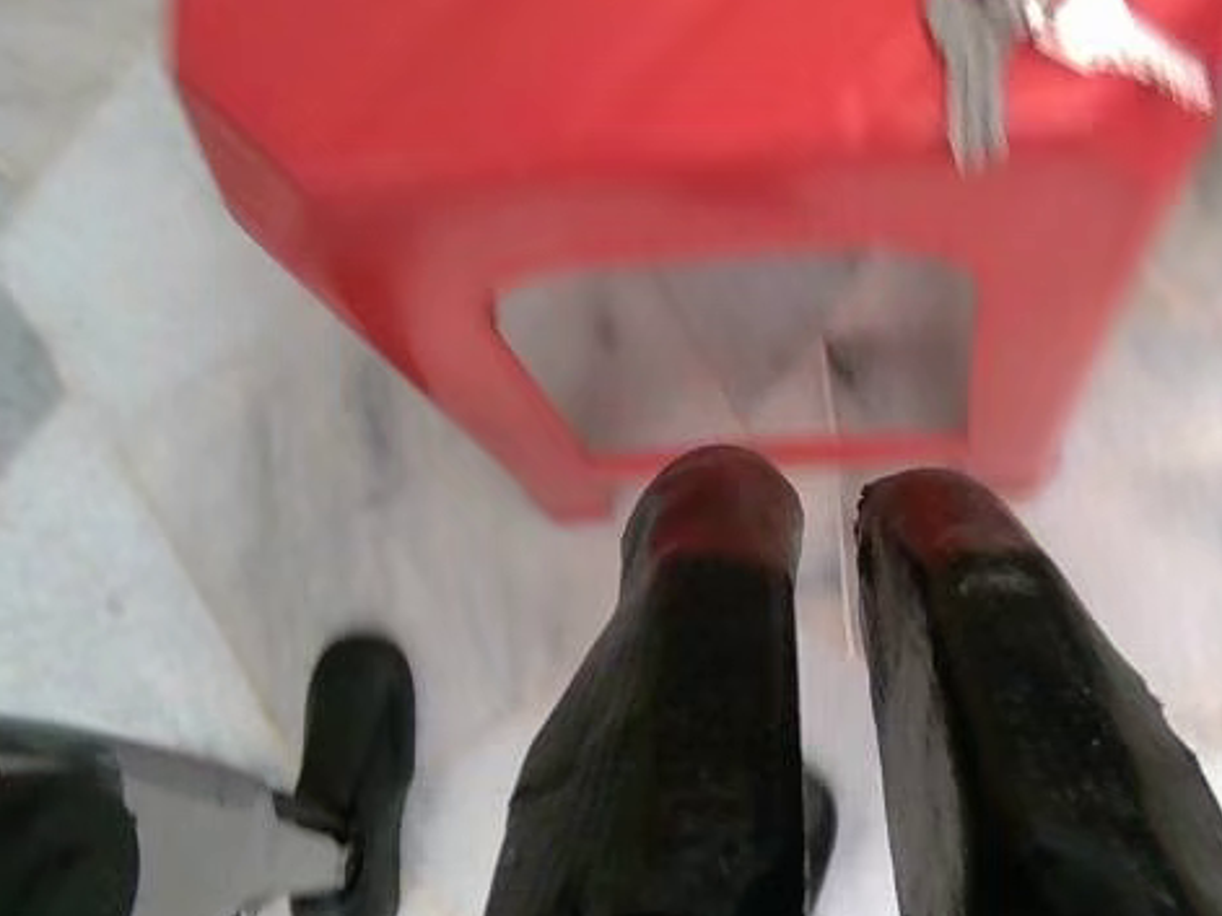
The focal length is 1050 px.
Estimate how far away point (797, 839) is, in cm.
6.4
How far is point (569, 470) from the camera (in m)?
0.558
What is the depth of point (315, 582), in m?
0.699
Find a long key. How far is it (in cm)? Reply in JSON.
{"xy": [1085, 27], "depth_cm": 24.0}
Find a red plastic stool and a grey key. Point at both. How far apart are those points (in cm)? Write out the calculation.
Red plastic stool: pixel (463, 86), depth: about 26.4 cm
Grey key: pixel (976, 22), depth: about 24.4 cm
Difference in the image plane: about 12.6 cm
Depth difference = 26.4 - 24.4 = 2.0 cm
Straight-line distance = sqrt(difference in the image plane^2 + depth difference^2) = sqrt(12.6^2 + 2.0^2) = 12.8 cm
